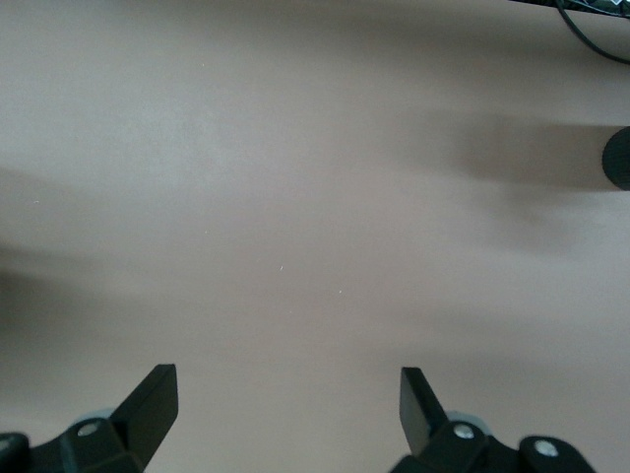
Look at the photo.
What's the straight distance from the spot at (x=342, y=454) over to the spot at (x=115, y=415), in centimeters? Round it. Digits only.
59
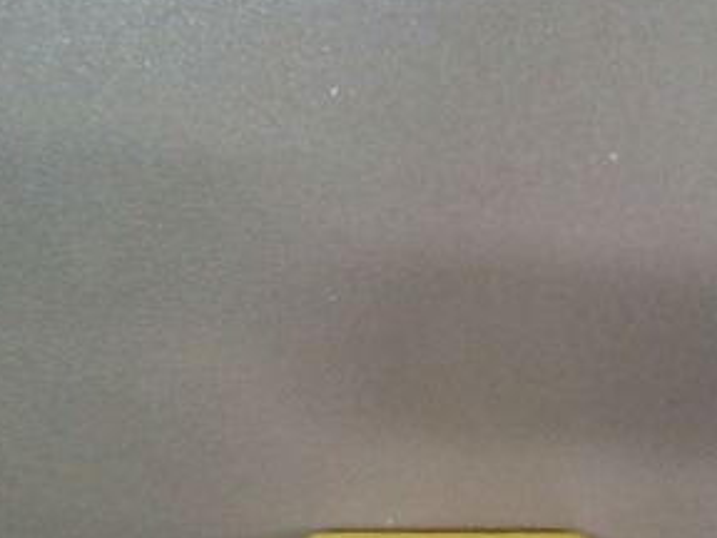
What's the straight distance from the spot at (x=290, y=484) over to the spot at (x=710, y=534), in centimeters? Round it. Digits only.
7
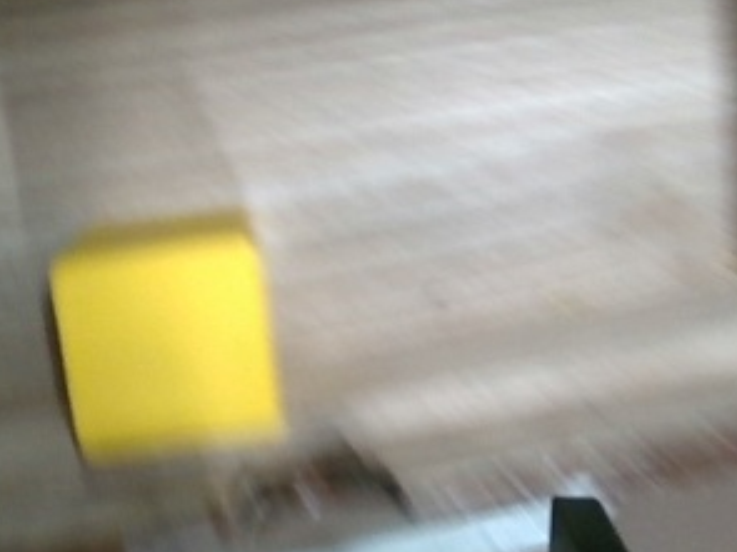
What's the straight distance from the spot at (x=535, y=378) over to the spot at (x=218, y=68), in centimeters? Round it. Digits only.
12
